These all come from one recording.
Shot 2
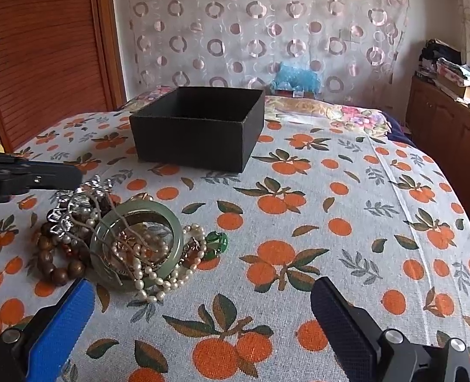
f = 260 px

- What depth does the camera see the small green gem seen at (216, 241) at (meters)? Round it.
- About 0.19 m
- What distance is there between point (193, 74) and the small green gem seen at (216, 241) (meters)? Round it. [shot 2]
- About 2.16 m
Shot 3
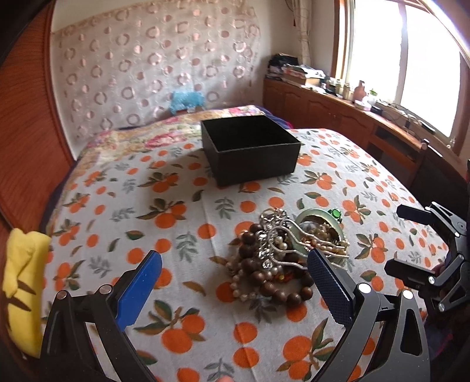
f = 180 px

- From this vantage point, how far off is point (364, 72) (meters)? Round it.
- About 1.16 m
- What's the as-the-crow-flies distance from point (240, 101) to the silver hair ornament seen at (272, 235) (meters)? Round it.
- About 2.22 m
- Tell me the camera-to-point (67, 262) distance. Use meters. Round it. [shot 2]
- About 0.17 m
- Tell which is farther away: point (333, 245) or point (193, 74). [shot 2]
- Point (193, 74)
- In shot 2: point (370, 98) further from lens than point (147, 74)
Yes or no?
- No
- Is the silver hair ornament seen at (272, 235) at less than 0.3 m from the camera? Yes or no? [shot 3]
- Yes
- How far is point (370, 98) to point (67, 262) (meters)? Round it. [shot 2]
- About 2.23 m
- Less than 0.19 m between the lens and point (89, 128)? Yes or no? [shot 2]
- No
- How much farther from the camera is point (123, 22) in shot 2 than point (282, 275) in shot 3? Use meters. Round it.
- 1.68 m
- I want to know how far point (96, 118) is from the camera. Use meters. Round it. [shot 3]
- About 1.40 m
